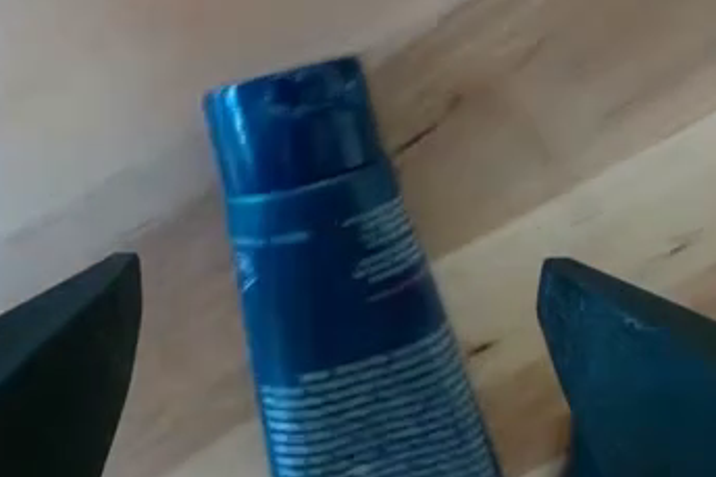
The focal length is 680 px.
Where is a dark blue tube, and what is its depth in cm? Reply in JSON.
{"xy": [338, 313], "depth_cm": 11.3}
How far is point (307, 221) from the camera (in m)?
0.11
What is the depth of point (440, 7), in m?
0.14
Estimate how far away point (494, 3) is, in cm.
13.9
